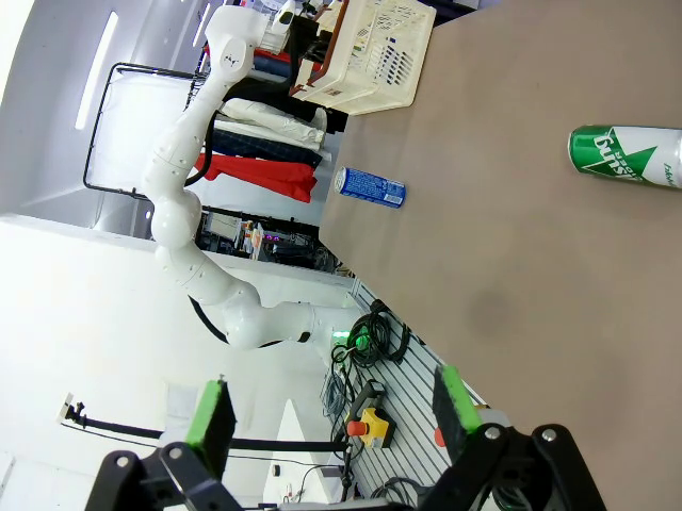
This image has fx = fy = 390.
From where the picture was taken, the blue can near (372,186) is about 0.71 m away.
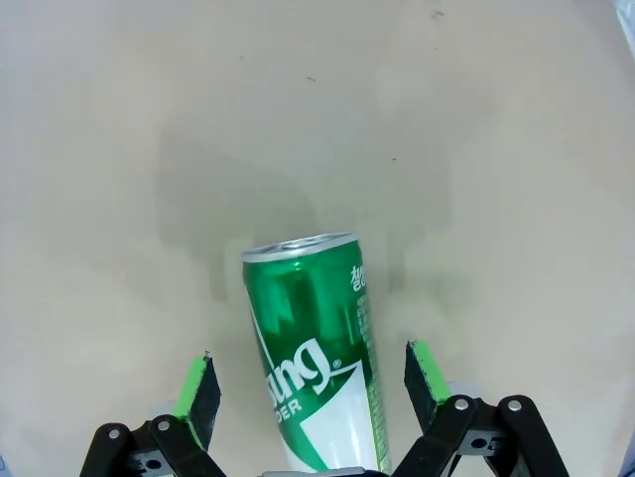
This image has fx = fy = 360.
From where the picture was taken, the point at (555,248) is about 0.18 m away.
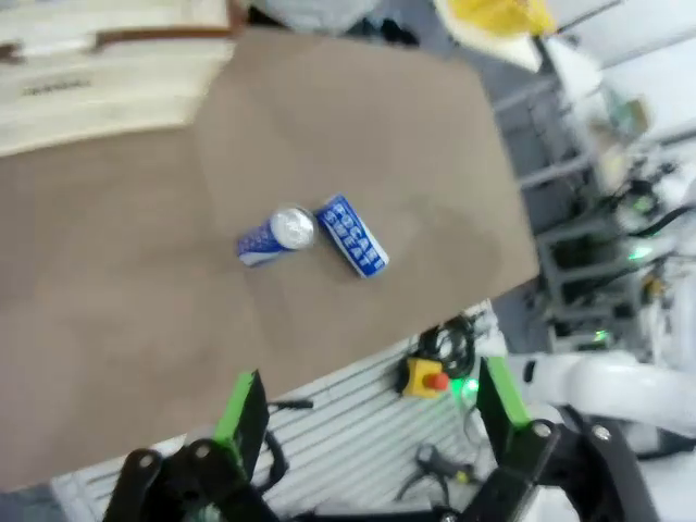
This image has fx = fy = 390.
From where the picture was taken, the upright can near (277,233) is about 0.42 m away.
